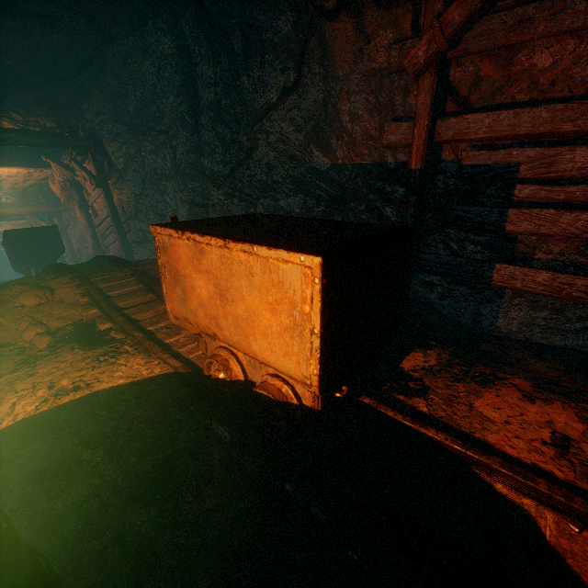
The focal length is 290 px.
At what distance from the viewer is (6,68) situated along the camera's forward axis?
5.95 m

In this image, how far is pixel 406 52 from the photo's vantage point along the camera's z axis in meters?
2.91

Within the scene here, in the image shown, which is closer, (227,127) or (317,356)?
(317,356)

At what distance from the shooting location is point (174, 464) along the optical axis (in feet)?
6.59

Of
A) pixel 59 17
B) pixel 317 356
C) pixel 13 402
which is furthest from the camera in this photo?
pixel 59 17

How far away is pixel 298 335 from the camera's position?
4.64 feet

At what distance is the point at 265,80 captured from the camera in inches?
177

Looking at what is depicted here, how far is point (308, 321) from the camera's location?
1.34 m

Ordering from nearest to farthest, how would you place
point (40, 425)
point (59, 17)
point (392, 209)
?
point (40, 425) < point (392, 209) < point (59, 17)

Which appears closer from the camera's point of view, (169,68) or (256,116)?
(256,116)

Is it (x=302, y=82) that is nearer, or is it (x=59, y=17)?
(x=302, y=82)

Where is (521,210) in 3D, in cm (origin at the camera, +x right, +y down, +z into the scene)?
(207, -76, 268)

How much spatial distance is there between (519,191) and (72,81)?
9153 millimetres

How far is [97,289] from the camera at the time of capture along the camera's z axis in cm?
416

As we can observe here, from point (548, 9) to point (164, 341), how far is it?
449cm

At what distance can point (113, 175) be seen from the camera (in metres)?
8.63

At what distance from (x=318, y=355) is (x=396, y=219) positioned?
3.24 m

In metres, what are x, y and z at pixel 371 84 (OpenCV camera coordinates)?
(0.93, -2.50, 3.52)

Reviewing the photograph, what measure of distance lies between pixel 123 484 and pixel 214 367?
0.90 meters

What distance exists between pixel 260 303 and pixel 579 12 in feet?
10.3

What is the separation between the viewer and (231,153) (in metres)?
5.45

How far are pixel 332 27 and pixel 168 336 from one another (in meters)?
4.03

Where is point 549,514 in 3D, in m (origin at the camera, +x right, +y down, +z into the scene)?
(1.40, 1.21, 1.61)
